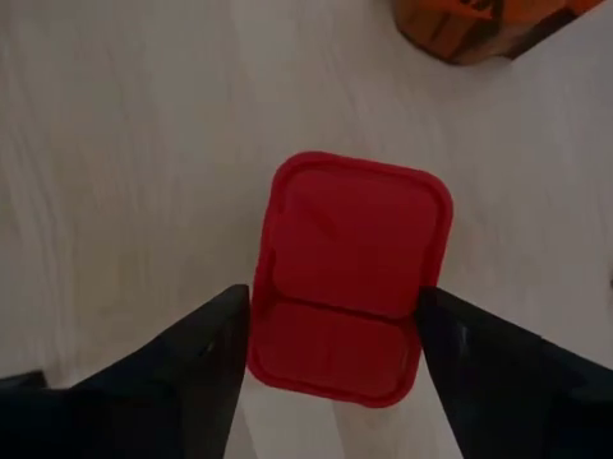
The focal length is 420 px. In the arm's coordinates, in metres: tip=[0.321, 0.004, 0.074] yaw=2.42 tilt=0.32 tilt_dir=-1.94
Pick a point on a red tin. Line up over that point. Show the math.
Red tin: pixel (350, 276)
Going straight down, the gripper lands at: (337, 305)
Offset right in the picture ≈ 0.003 m
Offset up in the picture ≈ 0.008 m
Picture right, in the arm's axes = (cos(yaw), sin(yaw)) = (cos(2.42), sin(2.42)) = (-0.751, 0.661)
Picture up, in the arm's axes = (-sin(yaw), cos(yaw)) = (-0.661, -0.751)
Move = offset right × picture right + offset up × picture up = 0.003 × (-0.751, 0.661) + 0.008 × (-0.661, -0.751) = (-0.008, -0.004) m
New position = tip + move = (0.321, 0.004) + (-0.008, -0.004) = (0.313, 0.000) m
Distance to move = √((-0.008)² + (-0.004)²) = 0.009 m
Already lined up (within 0.02 m)? 0.009 < 0.02, so yes
